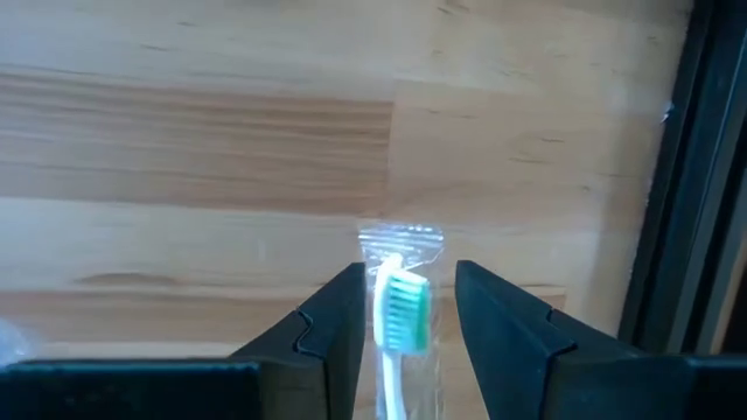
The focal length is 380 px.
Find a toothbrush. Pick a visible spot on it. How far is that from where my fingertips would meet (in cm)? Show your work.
Where the fingertips would meet: pixel (418, 275), depth: about 10.9 cm
Toothbrush: pixel (400, 287), depth: about 12.1 cm
Forward = object depth - fingertip depth = 12.1 - 10.9 = 1.2 cm
Right of the fingertips: about -0.4 cm
Down from the fingertips: about 0.6 cm
Total distance = sqrt(forward^2 + right^2 + down^2) = sqrt(1.2^2 + (-0.4)^2 + 0.6^2) = 1.4 cm
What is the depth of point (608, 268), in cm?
15.0
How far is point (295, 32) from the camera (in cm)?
10.9
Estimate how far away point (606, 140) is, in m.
0.137
